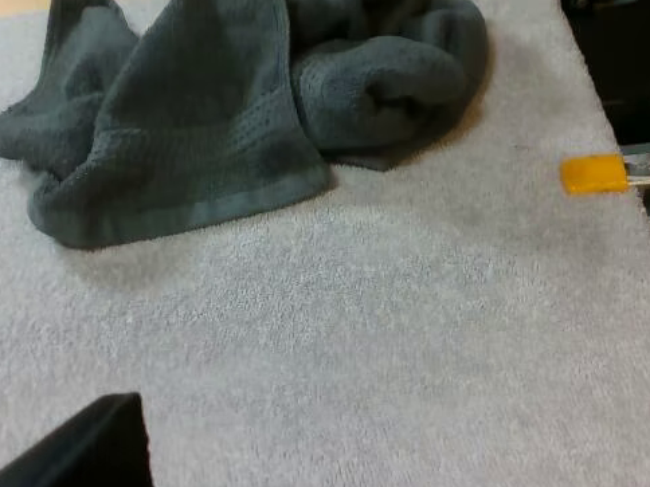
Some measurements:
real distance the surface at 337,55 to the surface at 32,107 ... 228 millimeters
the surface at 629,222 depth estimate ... 428 millimeters
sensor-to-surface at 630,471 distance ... 335 millimeters
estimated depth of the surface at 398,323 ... 405 millimeters
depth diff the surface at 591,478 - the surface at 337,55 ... -140 millimeters
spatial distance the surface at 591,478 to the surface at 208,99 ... 329 millimeters
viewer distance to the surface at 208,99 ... 531 millimeters
